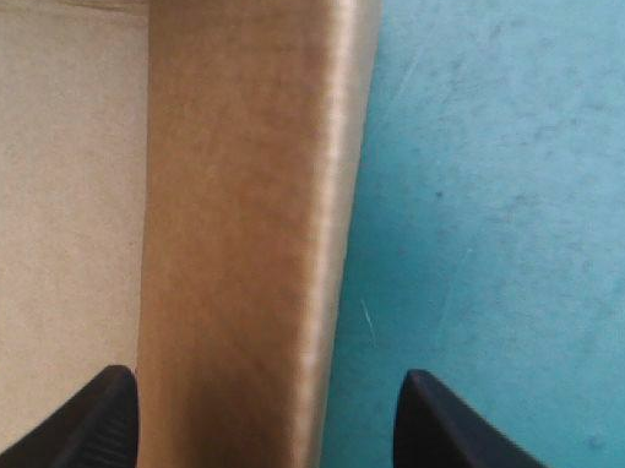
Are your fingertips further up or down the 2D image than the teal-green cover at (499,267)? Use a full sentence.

The fingertips are further down in the 2D image.

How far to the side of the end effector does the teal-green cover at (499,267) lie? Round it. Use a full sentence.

The left/right gap between the gripper fingers and the teal-green cover at (499,267) measures 7 centimeters right.

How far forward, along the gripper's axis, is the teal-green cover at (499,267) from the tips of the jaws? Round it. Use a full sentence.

Moving straight along its axis, the tool tip reaches the level of the teal-green cover at (499,267) after 6 centimeters.

